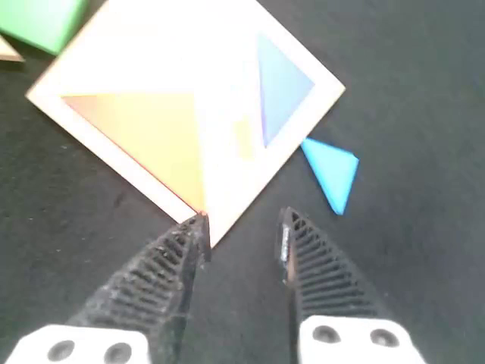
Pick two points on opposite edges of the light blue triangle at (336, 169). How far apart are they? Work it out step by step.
Physical size ≈ 2.7 cm
Edge pixels: (316, 180), (358, 159)
Size in the image = √((358 − 316)² + (180 − 159)²) = 47 px
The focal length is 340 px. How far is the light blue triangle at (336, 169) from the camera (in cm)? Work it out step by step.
Depth = focal length × physical size ÷ size in the image = 340 × 2.7 ÷ 47 = 19.5 cm
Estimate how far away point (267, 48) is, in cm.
19.8
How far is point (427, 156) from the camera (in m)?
0.22
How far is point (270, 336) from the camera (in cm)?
20.2
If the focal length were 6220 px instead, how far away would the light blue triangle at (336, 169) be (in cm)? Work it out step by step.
Depth = focal length × physical size ÷ size in the image = 6220 × 2.7 ÷ 47 = 357.3 cm
